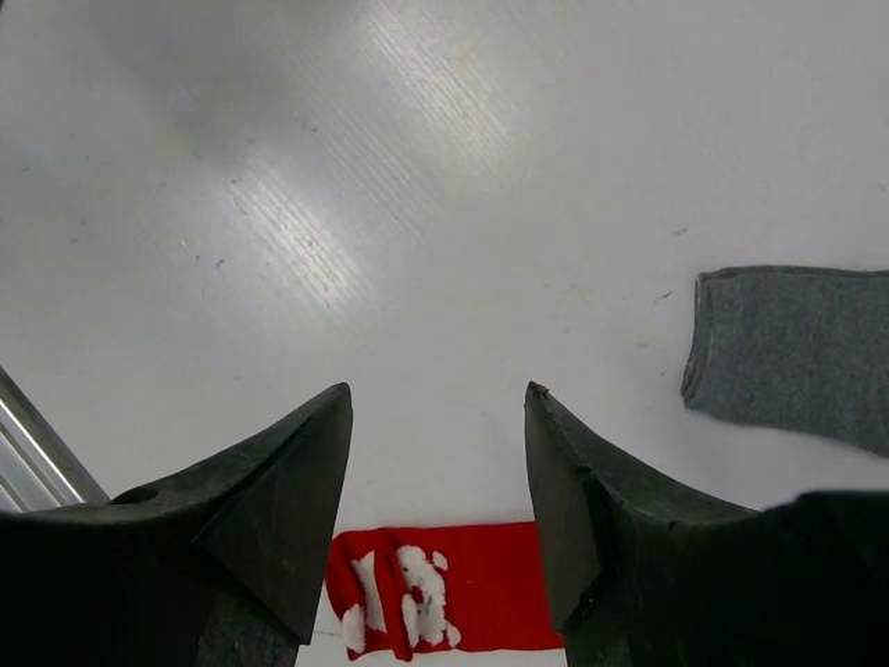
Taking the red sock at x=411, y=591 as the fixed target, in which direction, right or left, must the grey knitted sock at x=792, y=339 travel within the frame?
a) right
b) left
b
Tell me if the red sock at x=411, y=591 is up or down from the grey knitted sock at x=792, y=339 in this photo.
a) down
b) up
a
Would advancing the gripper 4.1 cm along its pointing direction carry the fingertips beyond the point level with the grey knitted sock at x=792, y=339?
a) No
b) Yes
a
